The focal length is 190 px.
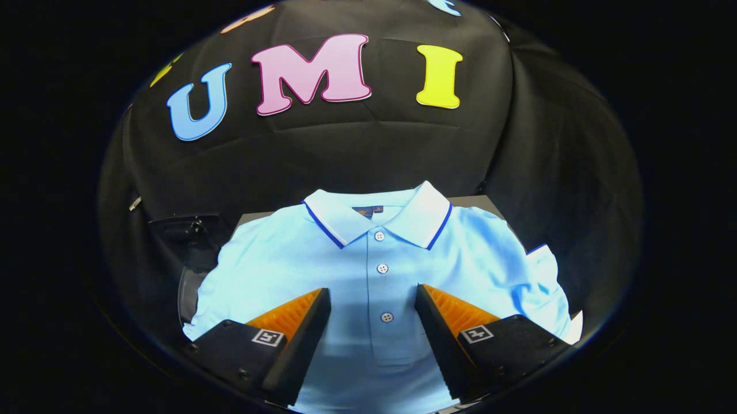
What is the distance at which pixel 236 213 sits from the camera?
2.101ft

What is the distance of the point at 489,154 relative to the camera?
637 millimetres

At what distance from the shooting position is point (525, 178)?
19.58 inches

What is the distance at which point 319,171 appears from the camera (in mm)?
607

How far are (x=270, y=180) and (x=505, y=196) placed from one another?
898 mm

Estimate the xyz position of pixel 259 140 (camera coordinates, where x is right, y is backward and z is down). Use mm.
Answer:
(-381, -489, -261)

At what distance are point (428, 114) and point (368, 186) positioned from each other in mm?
366

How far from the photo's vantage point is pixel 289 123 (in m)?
0.48

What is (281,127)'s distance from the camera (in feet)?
1.58

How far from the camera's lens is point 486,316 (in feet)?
0.27

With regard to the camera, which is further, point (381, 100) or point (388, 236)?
point (381, 100)

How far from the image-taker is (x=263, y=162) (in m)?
0.54

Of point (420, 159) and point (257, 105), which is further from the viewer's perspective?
point (420, 159)

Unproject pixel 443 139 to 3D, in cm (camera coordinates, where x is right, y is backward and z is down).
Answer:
(24.7, -58.6, -28.5)

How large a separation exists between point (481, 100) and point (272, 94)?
71.6 centimetres

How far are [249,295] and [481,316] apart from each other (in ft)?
0.69

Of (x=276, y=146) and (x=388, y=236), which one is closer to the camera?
(x=388, y=236)
